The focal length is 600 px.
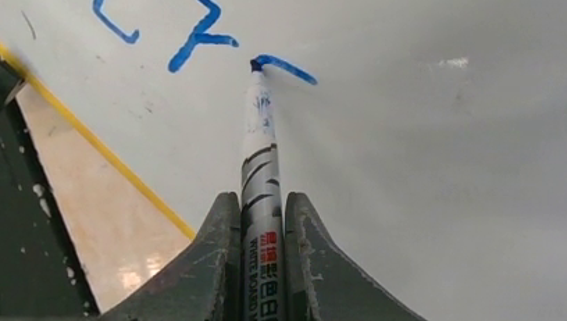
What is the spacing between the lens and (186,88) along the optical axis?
8.53 inches

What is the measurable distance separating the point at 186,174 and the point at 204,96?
0.150 ft

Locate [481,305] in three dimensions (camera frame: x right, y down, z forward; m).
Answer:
(0.066, 0.048, 0.204)

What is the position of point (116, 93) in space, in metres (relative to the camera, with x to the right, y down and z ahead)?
(-0.067, -0.027, 0.240)

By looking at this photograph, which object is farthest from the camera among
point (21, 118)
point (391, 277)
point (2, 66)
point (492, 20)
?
point (21, 118)

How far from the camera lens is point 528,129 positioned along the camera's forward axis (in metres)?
0.15

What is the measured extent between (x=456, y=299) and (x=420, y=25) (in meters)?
0.10

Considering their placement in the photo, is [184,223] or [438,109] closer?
[438,109]

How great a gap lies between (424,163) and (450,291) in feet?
0.18

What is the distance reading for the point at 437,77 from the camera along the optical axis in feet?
0.52

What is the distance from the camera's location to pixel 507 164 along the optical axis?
0.16 m

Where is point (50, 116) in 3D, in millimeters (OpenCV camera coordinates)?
(-116, -23, 300)

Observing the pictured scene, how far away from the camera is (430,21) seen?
0.15m

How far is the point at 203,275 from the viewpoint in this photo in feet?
0.30

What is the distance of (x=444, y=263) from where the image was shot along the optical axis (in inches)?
7.93

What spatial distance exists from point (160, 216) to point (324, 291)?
0.23m

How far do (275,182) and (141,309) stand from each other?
7.2 cm

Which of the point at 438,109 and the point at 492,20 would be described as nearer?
the point at 492,20

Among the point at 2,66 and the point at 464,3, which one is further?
the point at 2,66

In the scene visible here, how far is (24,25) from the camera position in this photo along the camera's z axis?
244 mm

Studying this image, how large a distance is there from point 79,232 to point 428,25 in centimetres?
22.5

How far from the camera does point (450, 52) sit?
15.3 cm

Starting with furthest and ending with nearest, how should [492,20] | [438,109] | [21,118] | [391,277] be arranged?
[21,118]
[391,277]
[438,109]
[492,20]
